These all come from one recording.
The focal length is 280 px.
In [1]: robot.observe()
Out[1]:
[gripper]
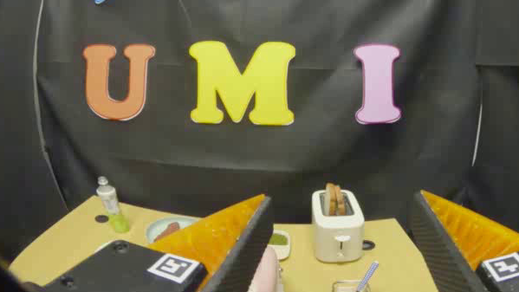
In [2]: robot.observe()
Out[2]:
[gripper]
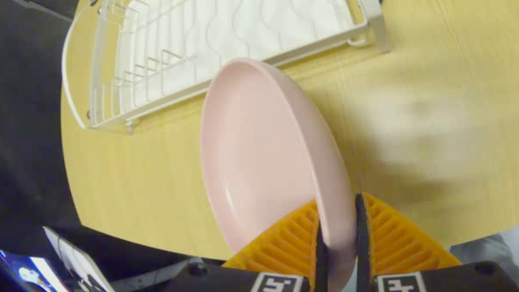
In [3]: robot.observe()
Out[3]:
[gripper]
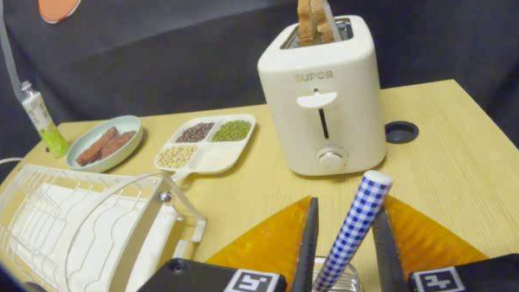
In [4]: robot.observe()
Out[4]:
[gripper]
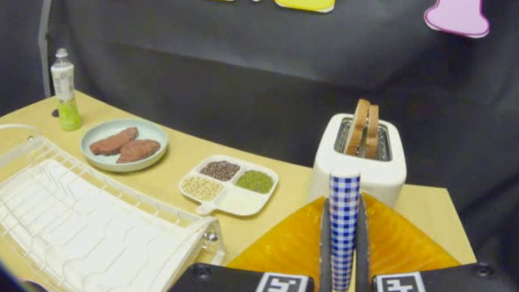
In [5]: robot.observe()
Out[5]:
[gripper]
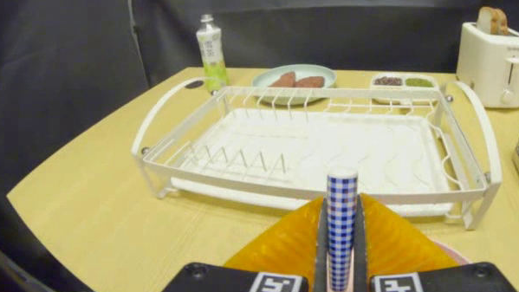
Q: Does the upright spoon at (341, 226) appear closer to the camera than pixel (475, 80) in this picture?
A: yes
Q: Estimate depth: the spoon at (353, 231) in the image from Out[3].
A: about 12.0 cm
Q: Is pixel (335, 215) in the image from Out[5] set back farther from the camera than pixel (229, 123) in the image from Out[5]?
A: no
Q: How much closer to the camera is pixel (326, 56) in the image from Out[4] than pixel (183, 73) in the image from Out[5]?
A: 33.8 cm
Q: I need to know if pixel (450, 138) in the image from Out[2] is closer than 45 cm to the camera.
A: yes
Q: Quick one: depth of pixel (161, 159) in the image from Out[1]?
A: about 99.1 cm
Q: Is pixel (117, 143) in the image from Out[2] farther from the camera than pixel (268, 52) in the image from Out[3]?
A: yes
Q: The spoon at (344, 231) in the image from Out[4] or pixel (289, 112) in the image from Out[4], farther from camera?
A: pixel (289, 112) in the image from Out[4]
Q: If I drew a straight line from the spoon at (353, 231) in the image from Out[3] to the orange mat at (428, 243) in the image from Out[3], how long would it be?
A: about 3.6 cm
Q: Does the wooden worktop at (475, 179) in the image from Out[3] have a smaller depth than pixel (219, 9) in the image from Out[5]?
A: yes
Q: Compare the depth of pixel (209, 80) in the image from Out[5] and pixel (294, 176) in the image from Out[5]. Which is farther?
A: pixel (209, 80) in the image from Out[5]
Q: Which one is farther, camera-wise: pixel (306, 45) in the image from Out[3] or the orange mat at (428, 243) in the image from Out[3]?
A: pixel (306, 45) in the image from Out[3]
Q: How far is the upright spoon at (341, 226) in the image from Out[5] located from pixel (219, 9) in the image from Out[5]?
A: about 88.0 cm
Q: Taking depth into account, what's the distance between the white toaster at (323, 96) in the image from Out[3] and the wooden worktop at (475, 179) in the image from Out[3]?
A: about 19.6 cm
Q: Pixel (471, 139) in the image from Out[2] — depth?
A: about 20.5 cm
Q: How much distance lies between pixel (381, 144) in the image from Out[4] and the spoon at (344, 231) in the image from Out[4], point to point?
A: about 29.6 cm
